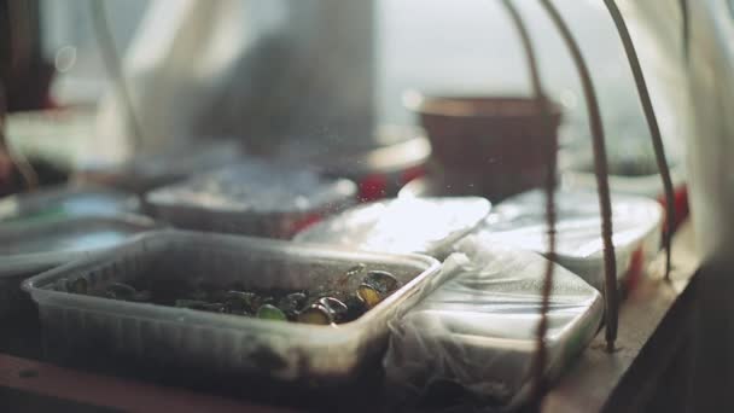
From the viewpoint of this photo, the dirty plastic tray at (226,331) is 49.5 cm away.
